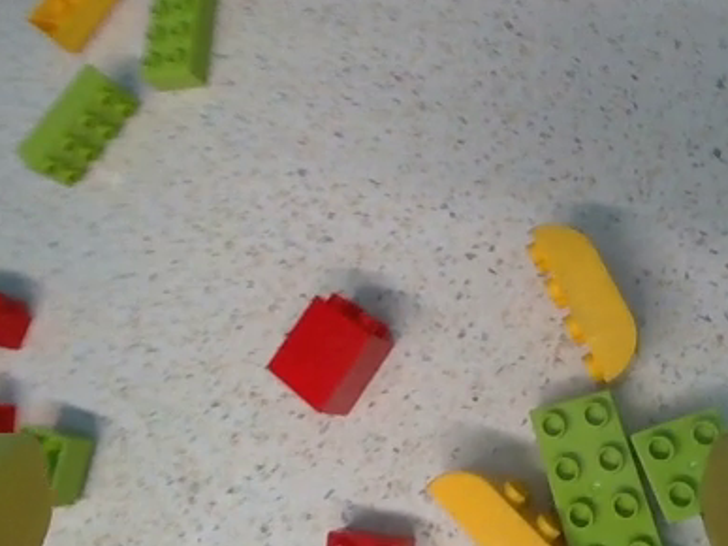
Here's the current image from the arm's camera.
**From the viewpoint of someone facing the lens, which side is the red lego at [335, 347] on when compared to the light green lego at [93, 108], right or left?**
left

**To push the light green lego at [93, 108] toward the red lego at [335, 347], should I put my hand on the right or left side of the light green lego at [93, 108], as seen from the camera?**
left

